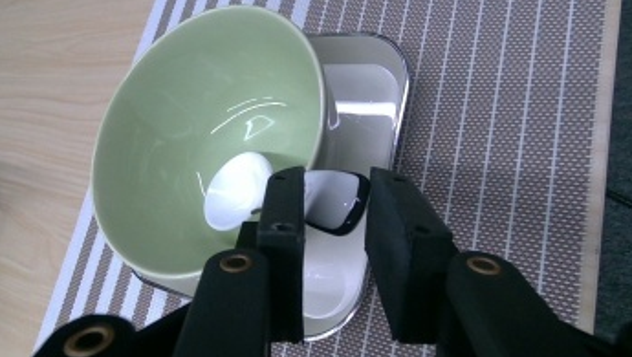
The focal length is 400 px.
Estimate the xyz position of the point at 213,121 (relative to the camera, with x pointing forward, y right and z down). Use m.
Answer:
(0.220, -0.058, -0.032)

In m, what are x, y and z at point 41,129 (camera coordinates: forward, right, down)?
(0.339, -0.244, -0.044)

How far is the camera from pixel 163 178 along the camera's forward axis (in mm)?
207

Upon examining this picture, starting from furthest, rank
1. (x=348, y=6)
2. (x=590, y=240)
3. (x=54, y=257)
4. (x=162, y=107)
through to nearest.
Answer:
(x=54, y=257)
(x=348, y=6)
(x=162, y=107)
(x=590, y=240)

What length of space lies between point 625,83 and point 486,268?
960 millimetres

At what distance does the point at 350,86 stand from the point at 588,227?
123 mm

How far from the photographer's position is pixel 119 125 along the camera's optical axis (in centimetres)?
19.5

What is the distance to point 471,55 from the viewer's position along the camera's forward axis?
19.9 cm

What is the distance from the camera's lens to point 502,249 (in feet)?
0.559

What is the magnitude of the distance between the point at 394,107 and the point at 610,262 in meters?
0.751

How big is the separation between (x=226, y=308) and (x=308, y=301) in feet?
0.462

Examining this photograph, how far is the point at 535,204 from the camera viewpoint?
170 mm

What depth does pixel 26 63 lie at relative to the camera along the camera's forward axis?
0.383 metres

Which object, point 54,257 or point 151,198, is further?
point 54,257

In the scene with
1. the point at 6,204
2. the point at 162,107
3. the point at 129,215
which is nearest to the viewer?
the point at 129,215

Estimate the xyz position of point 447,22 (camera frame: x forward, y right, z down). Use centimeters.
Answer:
(20.9, 6.9, -8.1)

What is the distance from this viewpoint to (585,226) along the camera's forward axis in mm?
161

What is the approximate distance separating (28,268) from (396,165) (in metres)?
0.288

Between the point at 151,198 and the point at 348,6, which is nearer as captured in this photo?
the point at 151,198

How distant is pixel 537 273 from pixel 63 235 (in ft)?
0.996

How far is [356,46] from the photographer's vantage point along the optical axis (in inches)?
8.21

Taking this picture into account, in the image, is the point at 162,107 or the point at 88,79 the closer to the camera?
the point at 162,107

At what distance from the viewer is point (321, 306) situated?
0.190 meters
